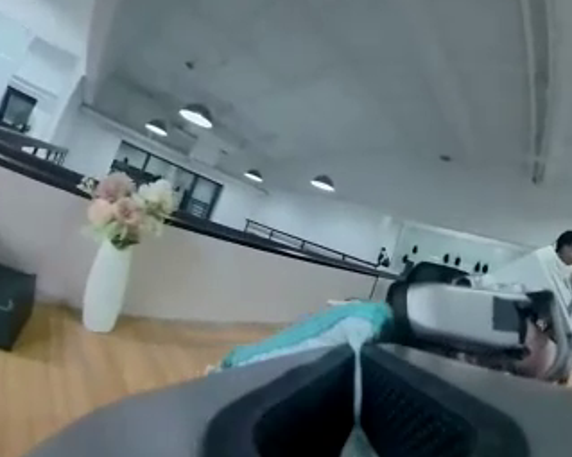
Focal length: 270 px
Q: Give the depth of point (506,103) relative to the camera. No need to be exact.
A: 2.31 m
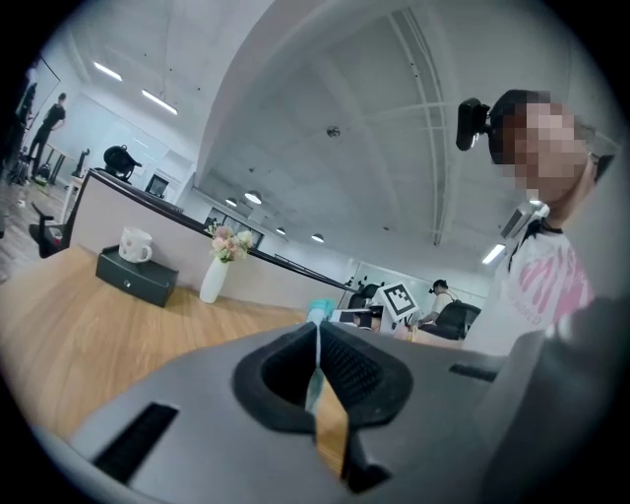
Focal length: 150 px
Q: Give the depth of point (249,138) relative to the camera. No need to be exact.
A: 2.81 m
